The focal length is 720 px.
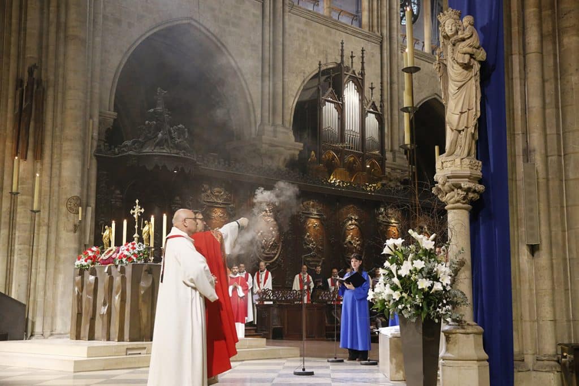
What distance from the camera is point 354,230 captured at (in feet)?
65.8

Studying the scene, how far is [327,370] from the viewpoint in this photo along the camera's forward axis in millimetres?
9164

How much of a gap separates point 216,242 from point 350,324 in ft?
14.7

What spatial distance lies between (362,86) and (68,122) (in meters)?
10.1

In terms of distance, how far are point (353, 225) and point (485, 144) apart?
13270mm

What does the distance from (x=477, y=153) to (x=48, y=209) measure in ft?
30.6

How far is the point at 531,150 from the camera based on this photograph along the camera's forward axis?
704cm

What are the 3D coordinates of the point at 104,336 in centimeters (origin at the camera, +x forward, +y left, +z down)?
(1038, 268, 208)

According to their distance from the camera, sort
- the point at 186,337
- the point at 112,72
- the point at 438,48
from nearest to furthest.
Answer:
the point at 186,337 → the point at 438,48 → the point at 112,72

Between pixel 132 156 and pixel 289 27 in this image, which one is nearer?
pixel 132 156

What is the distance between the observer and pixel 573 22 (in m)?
7.11

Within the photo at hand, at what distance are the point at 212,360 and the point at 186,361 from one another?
682 millimetres

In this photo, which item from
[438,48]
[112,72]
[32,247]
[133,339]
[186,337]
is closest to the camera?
[186,337]

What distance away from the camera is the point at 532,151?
702 cm

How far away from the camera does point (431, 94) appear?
24656 mm

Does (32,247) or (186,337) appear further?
(32,247)

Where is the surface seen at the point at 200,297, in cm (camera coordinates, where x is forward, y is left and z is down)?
(611, 76, 89)

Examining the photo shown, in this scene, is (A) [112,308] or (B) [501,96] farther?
(A) [112,308]

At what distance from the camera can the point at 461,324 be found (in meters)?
6.47

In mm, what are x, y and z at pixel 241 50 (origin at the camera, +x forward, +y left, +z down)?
(19281, 1285, -3832)

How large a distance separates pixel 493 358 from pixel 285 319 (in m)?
9.72

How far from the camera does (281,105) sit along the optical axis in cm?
1961

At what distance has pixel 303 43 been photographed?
20781 millimetres
